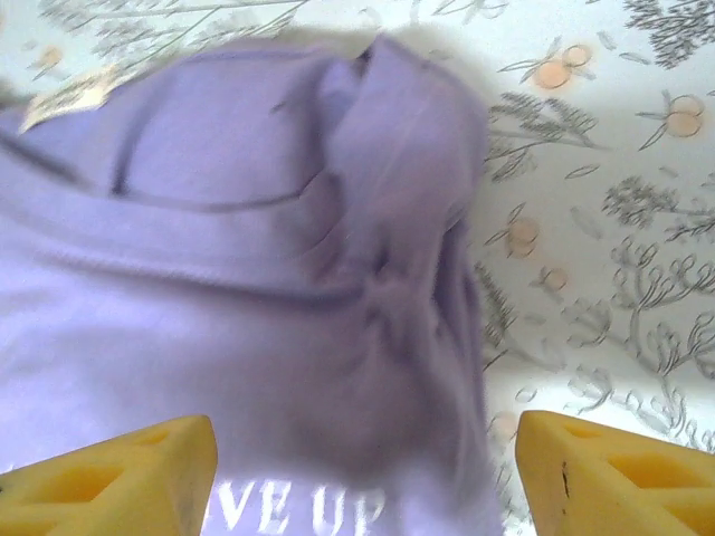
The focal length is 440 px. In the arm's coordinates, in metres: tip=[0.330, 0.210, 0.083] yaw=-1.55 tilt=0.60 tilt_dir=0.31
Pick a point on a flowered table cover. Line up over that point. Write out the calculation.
Flowered table cover: at (594, 211)
Going straight down, the gripper lands at: (383, 410)
Error right in the picture ≈ 0.071 m
Error up in the picture ≈ 0.062 m
Picture right, in the arm's axes = (cos(yaw), sin(yaw)) = (cos(-1.55), sin(-1.55)) = (0.021, -1.000)
Picture up, in the arm's axes = (-sin(yaw), cos(yaw)) = (1.000, 0.021)
Move = error right × picture right + error up × picture up = 0.071 × (0.021, -1.000) + 0.062 × (1.000, 0.021) = (0.063, -0.070) m
Target = tip + move = (0.330, 0.210) + (0.063, -0.070) = (0.393, 0.140) m
Distance to move = √(0.063² + (-0.070)²) = 0.094 m
Lined up to begin with (within 0.02 m)? 0.094 ≥ 0.02, so no
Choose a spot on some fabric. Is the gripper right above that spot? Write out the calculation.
Fabric: at (235, 240)
Going straight down, the gripper lands at: (383, 410)
Error right in the picture ≈ -0.041 m
Error up in the picture ≈ 0.048 m
Picture right, in the arm's axes = (cos(yaw), sin(yaw)) = (cos(-1.55), sin(-1.55)) = (0.021, -1.000)
Picture up, in the arm's axes = (-sin(yaw), cos(yaw)) = (1.000, 0.021)
Move = error right × picture right + error up × picture up = -0.041 × (0.021, -1.000) + 0.048 × (1.000, 0.021) = (0.047, 0.042) m
Target = tip + move = (0.330, 0.210) + (0.047, 0.042) = (0.377, 0.252) m
Distance to move = √(0.047² + 0.042²) = 0.063 m
Lined up (within 0.02 m)? 0.063 ≥ 0.02, so no
